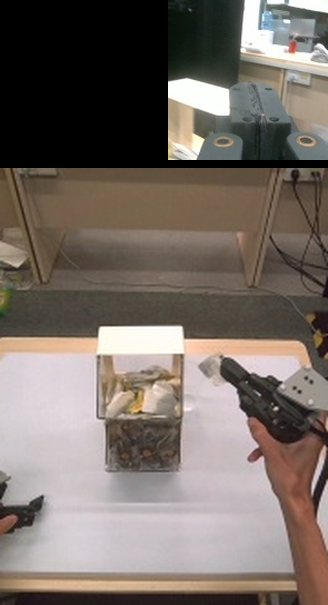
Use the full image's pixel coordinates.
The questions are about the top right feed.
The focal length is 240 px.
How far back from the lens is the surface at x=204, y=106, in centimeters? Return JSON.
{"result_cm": 21.6}
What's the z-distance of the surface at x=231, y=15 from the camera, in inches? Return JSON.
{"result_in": 60.7}
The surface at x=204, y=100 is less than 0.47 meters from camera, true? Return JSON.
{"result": true}
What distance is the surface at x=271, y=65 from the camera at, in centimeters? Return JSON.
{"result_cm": 173.8}
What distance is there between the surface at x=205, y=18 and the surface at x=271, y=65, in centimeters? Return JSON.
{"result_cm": 56.7}
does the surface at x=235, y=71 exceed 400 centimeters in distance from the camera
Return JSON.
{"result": false}
